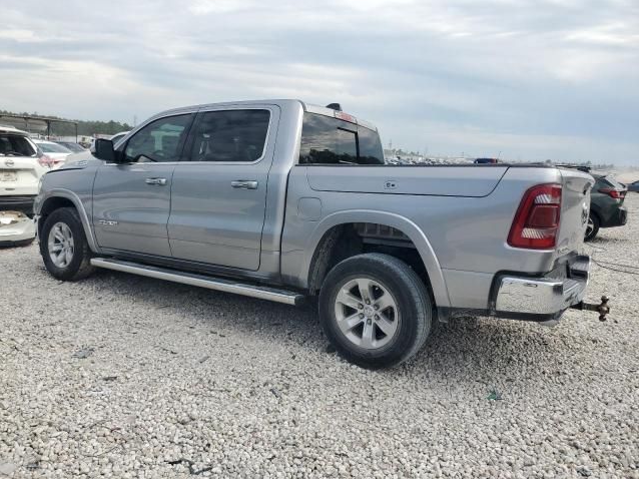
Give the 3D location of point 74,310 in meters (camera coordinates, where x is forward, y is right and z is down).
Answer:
(4.59, -2.21, 0.64)

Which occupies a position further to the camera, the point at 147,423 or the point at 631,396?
the point at 631,396

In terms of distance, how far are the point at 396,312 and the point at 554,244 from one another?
3.48ft

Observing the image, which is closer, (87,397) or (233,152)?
(87,397)

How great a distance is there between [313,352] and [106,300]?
2317 mm

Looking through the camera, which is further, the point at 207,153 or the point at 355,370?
the point at 207,153

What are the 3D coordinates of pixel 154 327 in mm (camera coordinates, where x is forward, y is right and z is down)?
(4254, -1379, 733)

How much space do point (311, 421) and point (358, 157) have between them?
2.72m

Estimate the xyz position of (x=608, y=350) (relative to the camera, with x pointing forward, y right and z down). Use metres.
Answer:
(4.06, 2.31, 0.88)

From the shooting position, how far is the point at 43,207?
18.8 ft

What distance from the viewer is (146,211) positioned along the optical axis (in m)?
4.74

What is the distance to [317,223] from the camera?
12.1ft

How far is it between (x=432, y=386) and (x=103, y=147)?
3661mm

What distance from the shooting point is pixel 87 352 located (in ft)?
12.0

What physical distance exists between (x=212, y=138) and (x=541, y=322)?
3018mm

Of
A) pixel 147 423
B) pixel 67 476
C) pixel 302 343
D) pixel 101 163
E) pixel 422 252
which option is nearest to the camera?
pixel 67 476

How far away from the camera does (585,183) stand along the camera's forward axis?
3.53m

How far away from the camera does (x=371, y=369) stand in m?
3.52

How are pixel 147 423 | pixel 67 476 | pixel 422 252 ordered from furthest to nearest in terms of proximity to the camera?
pixel 422 252 > pixel 147 423 > pixel 67 476

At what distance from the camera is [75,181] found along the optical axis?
17.6 ft

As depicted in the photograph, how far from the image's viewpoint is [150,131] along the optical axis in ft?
16.3

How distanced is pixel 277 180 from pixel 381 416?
1.87 m

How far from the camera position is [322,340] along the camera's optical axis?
13.4 ft
